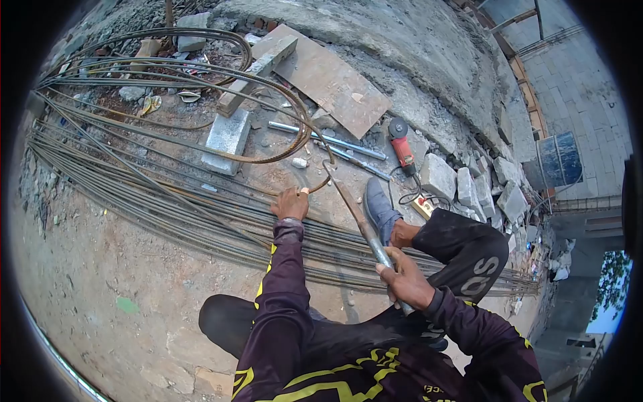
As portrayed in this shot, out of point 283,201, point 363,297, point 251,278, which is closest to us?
point 283,201

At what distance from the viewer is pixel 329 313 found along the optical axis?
0.70 metres

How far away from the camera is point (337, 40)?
0.68 metres

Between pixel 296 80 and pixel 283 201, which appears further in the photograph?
pixel 296 80

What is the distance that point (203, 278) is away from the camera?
22.19 inches

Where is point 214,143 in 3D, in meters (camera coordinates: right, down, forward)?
(-0.309, -0.177, 0.504)

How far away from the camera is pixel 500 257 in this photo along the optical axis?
0.987 ft

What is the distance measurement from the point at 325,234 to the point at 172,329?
68.6cm

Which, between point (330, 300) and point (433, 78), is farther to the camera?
point (433, 78)

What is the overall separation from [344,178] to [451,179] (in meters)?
0.68

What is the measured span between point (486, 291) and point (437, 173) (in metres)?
0.73

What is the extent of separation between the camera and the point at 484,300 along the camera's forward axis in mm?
1082

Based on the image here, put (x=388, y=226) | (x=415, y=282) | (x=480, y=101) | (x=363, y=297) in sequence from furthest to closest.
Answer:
(x=480, y=101) → (x=363, y=297) → (x=388, y=226) → (x=415, y=282)

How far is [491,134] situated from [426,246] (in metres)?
1.12

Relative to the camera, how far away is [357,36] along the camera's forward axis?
0.67 m

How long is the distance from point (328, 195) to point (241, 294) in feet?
1.50

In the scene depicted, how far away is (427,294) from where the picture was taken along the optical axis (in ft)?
0.94

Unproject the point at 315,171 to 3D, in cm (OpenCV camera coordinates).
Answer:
(-3.2, -12.4, 71.9)

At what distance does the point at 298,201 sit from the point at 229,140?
0.27m

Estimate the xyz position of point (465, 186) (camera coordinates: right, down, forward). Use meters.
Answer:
(0.764, -0.109, 0.921)

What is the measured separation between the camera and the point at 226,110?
0.47 m

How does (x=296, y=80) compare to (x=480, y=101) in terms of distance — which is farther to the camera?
(x=480, y=101)

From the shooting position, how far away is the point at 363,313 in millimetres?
758
